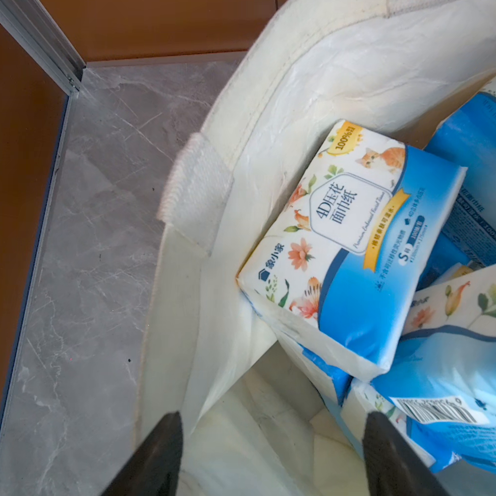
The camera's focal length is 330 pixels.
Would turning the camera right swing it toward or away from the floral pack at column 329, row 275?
toward
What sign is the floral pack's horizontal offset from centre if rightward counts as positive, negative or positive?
positive
